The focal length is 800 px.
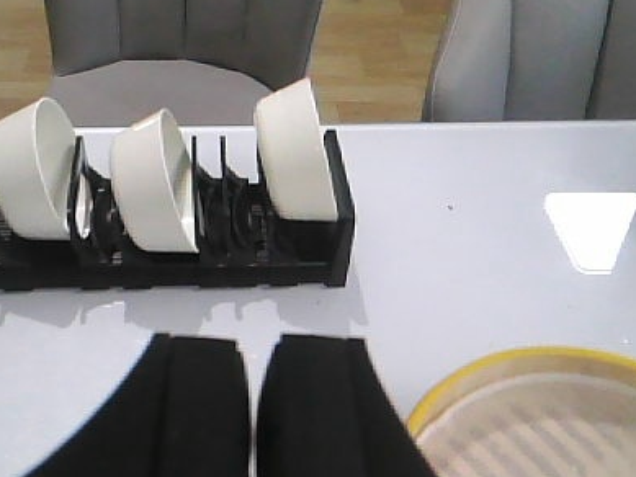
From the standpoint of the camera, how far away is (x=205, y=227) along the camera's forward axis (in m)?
0.669

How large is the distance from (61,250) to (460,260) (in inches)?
13.34

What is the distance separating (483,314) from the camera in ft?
2.186

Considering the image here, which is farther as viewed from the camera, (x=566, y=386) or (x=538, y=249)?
(x=538, y=249)

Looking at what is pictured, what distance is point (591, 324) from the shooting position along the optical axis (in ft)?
2.198

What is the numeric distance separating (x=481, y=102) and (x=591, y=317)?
35.1 cm

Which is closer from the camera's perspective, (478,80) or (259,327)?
(259,327)

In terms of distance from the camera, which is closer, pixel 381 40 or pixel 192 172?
pixel 192 172

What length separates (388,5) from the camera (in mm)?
2748

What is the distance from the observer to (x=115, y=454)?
0.276ft

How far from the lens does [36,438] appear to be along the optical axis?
54.2 cm

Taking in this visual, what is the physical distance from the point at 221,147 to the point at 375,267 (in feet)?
0.565

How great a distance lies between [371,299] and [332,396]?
0.568 metres

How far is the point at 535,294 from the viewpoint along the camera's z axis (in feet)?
2.260

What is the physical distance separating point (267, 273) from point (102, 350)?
14.5cm

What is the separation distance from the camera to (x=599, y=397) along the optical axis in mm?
486

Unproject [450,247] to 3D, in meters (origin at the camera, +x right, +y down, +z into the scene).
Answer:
(0.116, 0.008, 0.721)

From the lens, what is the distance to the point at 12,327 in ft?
1.989

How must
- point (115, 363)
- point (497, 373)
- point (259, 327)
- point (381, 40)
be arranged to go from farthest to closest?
point (381, 40)
point (259, 327)
point (115, 363)
point (497, 373)

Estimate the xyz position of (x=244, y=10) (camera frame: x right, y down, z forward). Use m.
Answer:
(-0.127, -0.395, 1.371)

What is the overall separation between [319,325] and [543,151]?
1.119 ft

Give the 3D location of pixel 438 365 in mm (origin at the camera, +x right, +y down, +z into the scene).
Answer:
(91, 96, 624)

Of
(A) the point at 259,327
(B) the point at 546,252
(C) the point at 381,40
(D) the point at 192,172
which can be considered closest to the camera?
(A) the point at 259,327
